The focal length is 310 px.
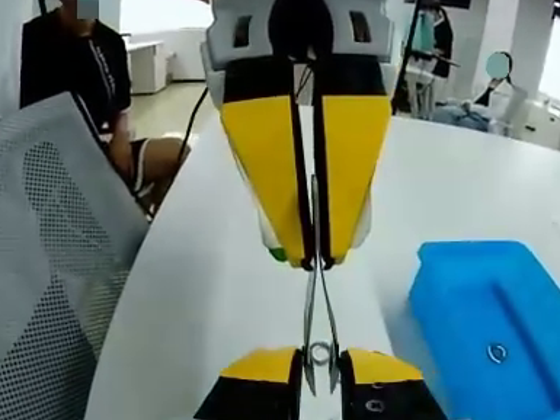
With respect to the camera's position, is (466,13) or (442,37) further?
(466,13)

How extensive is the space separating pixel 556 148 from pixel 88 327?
3462 millimetres

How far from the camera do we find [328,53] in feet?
0.322

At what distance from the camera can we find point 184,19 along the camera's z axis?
12.002 feet

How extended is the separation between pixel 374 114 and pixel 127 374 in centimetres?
20.7

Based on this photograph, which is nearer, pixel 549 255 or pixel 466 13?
pixel 549 255

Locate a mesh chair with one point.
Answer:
(2, 337)

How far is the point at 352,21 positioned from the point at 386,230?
251 millimetres

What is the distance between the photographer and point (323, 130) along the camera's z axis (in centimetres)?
8.8

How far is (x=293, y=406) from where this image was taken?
7.4cm

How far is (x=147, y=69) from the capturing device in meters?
3.501

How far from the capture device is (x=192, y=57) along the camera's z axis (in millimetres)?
3961

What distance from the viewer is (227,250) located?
0.278m

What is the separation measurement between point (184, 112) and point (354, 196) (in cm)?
327.8

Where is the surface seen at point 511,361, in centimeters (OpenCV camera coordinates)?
(17.8, 12.2, 17.1)

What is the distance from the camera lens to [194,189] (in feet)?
1.193

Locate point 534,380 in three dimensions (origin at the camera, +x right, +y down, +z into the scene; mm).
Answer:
(193, 137, 151)

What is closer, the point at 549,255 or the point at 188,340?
the point at 188,340
